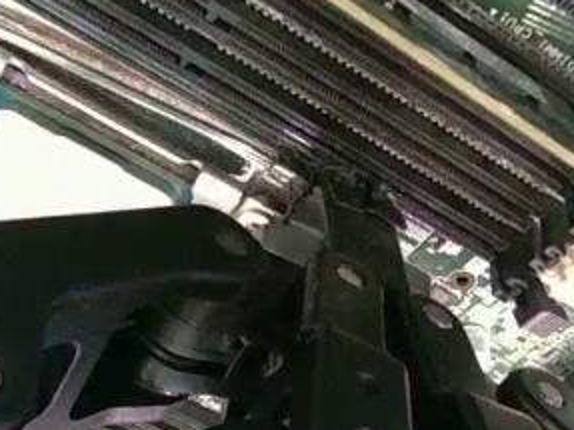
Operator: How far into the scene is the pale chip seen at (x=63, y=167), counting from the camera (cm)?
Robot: ~15.3cm
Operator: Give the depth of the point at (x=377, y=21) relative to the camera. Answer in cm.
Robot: ~12.9cm
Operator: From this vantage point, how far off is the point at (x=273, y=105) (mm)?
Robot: ~144mm
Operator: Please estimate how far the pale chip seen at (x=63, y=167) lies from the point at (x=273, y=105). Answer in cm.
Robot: ~4.3cm
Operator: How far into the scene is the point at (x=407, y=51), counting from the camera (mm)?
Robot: ~132mm
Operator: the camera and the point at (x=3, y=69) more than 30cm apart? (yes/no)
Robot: no
